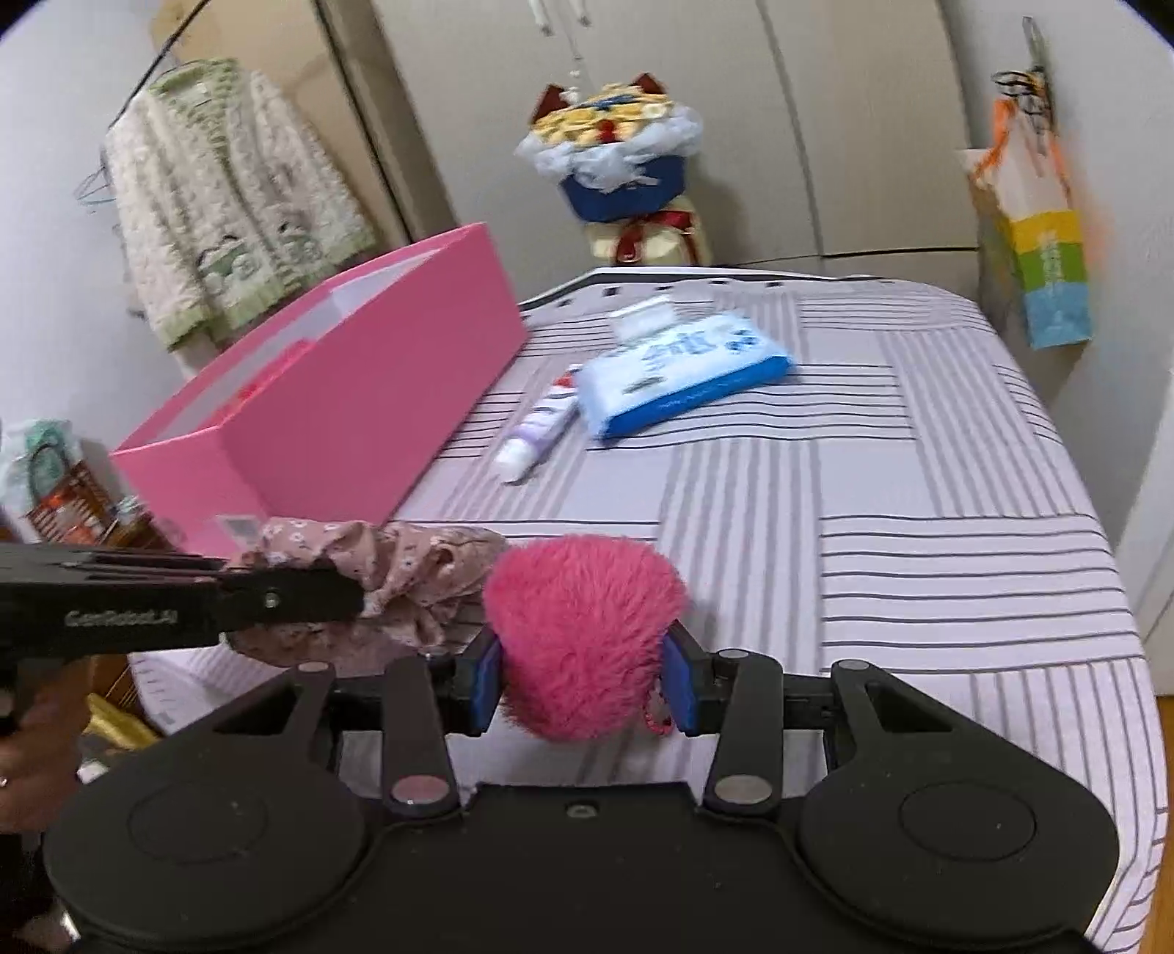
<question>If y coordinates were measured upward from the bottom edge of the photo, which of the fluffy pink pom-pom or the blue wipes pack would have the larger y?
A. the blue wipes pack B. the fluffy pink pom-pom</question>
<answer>A.</answer>
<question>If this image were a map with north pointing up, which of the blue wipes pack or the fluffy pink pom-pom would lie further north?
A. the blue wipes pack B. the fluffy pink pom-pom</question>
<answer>A.</answer>
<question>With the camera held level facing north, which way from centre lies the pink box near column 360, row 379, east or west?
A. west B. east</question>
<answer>A.</answer>
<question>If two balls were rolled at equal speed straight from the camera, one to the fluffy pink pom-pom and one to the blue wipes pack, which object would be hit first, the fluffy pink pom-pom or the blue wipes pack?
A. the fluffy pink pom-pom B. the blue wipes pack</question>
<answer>A.</answer>
